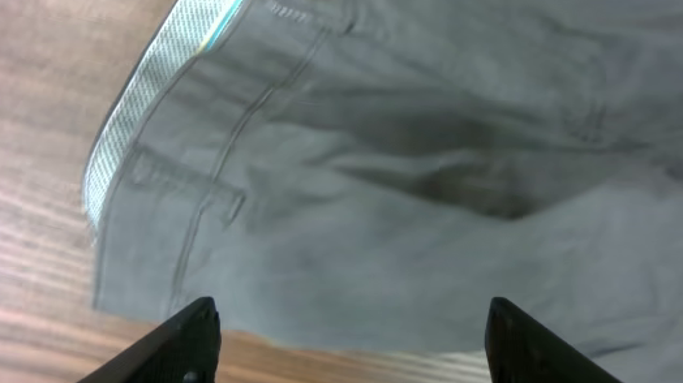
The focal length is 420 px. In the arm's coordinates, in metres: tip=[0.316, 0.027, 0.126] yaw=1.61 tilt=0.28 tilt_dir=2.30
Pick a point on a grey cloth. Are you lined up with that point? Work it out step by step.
Grey cloth: at (464, 133)
Where the gripper would land: (298, 160)
Offset right in the image ≈ 0.097 m
Offset up in the image ≈ 0.010 m
Image right, in the arm's axes = (cos(yaw), sin(yaw)) = (cos(1.61), sin(1.61)) = (-0.039, 0.999)
Image up, in the arm's axes = (-sin(yaw), cos(yaw)) = (-0.999, -0.039)
Move = offset right × image right + offset up × image up = 0.097 × (-0.039, 0.999) + 0.010 × (-0.999, -0.039) = (-0.014, 0.097) m
Target = tip + move = (0.316, 0.027) + (-0.014, 0.097) = (0.302, 0.124) m
Length of the move = √((-0.014)² + 0.097²) = 0.098 m
Lined up (within 0.02 m)? 0.098 ≥ 0.02, so no
